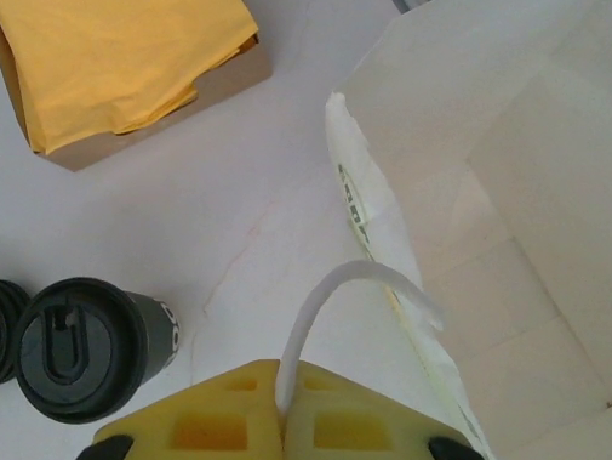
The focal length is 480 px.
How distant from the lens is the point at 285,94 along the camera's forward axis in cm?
41.6

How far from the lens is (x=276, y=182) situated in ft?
1.332

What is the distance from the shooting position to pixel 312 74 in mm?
416

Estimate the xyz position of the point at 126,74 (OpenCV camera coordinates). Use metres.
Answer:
(-0.153, -0.132, 0.392)

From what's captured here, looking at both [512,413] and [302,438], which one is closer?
[302,438]

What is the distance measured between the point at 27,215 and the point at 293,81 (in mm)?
275

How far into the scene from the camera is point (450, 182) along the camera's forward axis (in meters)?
0.391

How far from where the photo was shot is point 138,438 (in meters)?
0.063

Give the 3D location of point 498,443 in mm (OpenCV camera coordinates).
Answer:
(141, 157, 364)

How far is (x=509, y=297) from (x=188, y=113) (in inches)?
11.99

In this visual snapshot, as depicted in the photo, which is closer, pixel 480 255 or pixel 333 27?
pixel 480 255

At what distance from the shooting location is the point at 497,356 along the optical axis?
0.372 m

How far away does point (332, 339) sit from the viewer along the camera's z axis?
0.385 metres

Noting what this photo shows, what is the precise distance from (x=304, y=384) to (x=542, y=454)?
1.108 feet

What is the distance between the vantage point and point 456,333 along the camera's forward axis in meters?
0.377

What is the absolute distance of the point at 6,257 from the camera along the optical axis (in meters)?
0.421

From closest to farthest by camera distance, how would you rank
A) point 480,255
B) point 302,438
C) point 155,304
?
point 302,438, point 155,304, point 480,255

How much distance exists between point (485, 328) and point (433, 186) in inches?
4.59

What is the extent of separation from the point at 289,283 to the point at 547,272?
7.61 inches

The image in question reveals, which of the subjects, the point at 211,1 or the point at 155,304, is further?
the point at 211,1

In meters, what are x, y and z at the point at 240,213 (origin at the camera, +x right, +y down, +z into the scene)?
(-0.056, -0.015, 0.406)

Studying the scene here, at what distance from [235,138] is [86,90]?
0.134 metres

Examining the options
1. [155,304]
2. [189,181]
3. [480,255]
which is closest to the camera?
[155,304]
